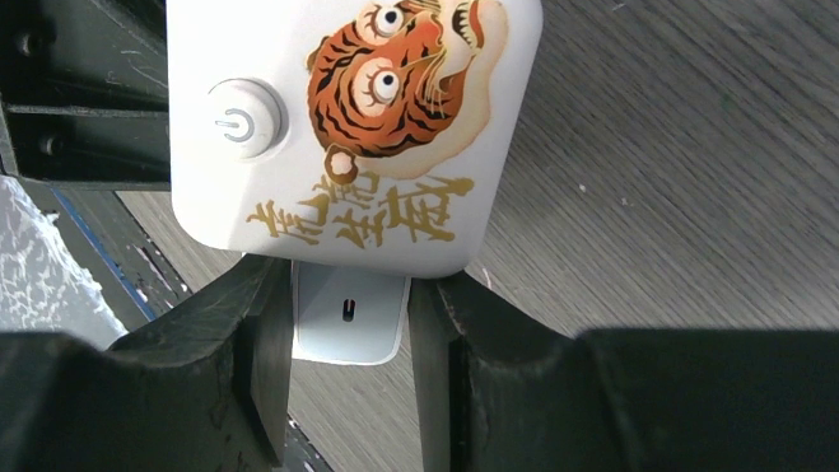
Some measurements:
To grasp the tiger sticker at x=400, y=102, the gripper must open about 2.9 cm.
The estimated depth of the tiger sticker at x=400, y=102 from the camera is 8.4 cm.
